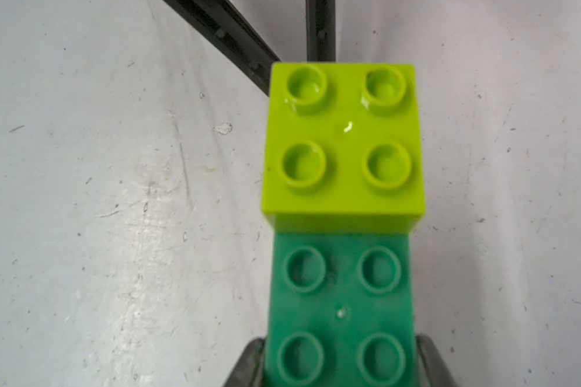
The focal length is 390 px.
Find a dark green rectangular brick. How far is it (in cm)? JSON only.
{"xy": [343, 310], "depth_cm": 7.7}
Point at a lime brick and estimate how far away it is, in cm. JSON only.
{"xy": [343, 159], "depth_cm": 7.7}
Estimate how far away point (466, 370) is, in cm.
15.2
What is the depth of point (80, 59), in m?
0.19
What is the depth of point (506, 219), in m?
0.17
